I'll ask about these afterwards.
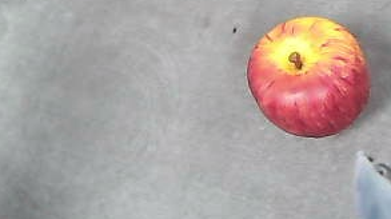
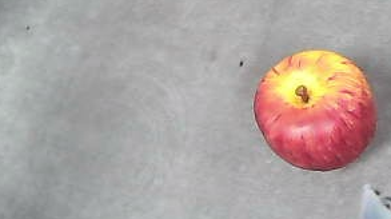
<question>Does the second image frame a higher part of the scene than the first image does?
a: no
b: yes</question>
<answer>b</answer>
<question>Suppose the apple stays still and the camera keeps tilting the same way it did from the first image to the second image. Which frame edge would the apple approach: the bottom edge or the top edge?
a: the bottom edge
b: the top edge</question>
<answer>a</answer>
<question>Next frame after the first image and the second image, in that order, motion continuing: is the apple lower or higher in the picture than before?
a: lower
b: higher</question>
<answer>a</answer>
